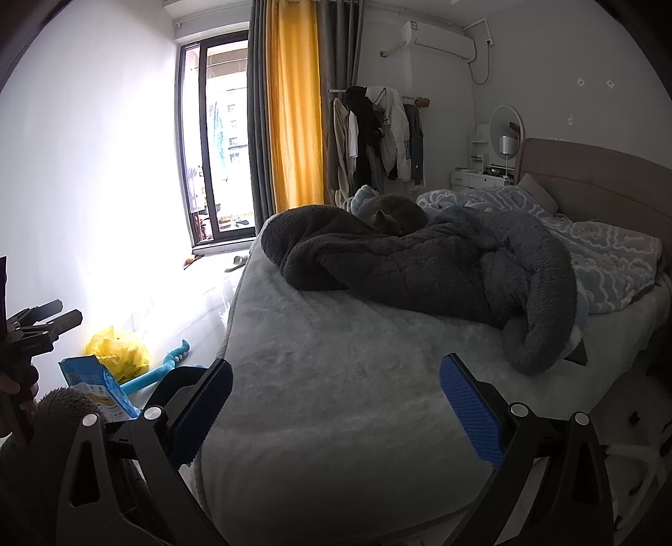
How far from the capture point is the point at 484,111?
6.208ft

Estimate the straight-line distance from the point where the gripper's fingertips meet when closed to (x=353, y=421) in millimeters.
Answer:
183

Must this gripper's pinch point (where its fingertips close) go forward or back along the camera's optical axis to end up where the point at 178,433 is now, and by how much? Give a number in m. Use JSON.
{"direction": "back", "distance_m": 0.070}

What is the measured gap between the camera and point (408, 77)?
184.5 centimetres

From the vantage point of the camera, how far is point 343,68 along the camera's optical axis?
1676mm

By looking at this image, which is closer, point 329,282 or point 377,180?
point 329,282

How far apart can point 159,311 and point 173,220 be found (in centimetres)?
95.3

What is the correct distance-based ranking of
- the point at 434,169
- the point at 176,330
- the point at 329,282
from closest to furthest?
the point at 329,282 < the point at 176,330 < the point at 434,169

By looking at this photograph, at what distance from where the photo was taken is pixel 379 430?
250mm

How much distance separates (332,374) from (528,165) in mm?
2187

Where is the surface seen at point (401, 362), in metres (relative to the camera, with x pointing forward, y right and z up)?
(0.357, 0.097, -0.115)

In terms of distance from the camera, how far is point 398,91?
6.229 ft

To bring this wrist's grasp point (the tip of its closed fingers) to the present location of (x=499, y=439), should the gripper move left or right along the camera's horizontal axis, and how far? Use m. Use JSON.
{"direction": "right", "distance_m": 0.049}

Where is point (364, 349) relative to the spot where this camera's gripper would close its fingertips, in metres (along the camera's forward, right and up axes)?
(0.260, 0.044, -0.066)

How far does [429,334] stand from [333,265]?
0.234m

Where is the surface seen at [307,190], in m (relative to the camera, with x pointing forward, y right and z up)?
(2.108, -0.239, 0.793)

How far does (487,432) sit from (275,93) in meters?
2.324

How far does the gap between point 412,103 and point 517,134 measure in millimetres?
1024

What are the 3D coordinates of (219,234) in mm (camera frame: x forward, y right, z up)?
(2422, -1186, 495)

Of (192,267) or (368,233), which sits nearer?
(368,233)

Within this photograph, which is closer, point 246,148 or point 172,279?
point 172,279

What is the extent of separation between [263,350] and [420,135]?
2.150m

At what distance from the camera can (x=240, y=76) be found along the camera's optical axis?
1.756 metres

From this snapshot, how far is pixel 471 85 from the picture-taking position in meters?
1.891

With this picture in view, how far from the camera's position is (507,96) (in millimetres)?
1516

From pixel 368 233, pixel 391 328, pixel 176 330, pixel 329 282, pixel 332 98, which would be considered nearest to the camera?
pixel 391 328

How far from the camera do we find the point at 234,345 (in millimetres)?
409
